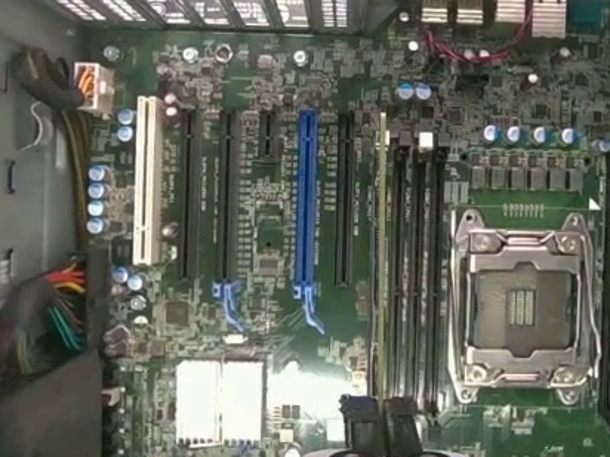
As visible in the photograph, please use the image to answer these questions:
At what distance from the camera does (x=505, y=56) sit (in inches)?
11.74

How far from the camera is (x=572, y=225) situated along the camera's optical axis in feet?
0.986

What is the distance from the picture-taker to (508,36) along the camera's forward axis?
11.50 inches

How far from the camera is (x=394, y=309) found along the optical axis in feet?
1.013

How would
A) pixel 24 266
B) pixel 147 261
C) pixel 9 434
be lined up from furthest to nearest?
pixel 147 261 > pixel 24 266 > pixel 9 434

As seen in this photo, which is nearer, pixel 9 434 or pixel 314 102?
pixel 9 434

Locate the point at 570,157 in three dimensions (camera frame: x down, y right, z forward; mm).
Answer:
(-38, 142, 298)

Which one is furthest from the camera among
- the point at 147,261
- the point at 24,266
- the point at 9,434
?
the point at 147,261

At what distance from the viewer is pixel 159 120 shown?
304 mm

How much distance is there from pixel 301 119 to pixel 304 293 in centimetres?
9.1

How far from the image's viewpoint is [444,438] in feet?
1.023

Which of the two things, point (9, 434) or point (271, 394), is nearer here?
point (9, 434)

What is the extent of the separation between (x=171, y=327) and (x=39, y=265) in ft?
0.238

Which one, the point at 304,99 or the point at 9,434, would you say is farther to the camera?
the point at 304,99

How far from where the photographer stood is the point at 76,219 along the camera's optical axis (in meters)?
0.318

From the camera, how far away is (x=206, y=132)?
31.1 centimetres

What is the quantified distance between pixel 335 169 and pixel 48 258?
0.488 feet

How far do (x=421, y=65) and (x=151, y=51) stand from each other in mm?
143

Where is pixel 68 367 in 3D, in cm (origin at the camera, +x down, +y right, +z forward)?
(6.1, -10.3, 26.7)

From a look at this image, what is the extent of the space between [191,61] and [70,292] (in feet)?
0.432

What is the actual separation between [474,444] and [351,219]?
0.138 m

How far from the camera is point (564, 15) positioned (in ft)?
0.880

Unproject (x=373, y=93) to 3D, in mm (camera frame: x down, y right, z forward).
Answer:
(-72, 37, 305)
